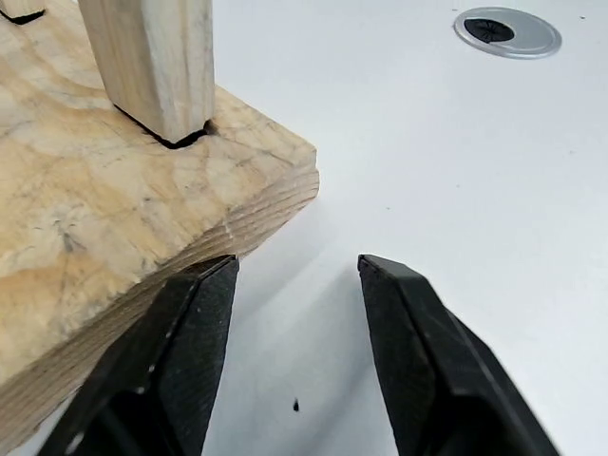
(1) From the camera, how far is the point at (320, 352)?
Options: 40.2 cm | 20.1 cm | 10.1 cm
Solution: 10.1 cm
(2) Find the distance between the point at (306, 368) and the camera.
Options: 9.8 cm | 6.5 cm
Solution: 9.8 cm
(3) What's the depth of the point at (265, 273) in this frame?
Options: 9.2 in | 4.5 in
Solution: 4.5 in
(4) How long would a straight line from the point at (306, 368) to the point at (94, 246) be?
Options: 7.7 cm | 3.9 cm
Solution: 7.7 cm
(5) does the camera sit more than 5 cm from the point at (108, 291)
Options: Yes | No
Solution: Yes
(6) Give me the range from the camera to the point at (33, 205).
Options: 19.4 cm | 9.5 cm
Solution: 9.5 cm
